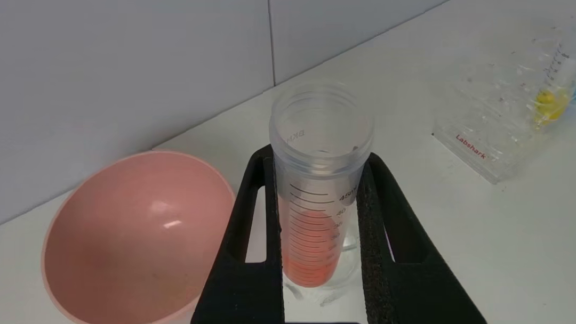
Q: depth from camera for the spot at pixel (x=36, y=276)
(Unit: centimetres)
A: 32.5 cm.
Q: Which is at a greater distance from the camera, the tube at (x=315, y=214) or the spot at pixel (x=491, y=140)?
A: The spot at pixel (x=491, y=140).
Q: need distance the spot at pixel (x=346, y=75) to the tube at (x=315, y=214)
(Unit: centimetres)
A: 37.8 cm.
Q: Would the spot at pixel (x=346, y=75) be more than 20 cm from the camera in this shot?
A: Yes.
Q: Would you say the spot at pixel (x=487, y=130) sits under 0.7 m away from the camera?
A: Yes.
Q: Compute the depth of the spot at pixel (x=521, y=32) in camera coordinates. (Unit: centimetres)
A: 51.0 cm.
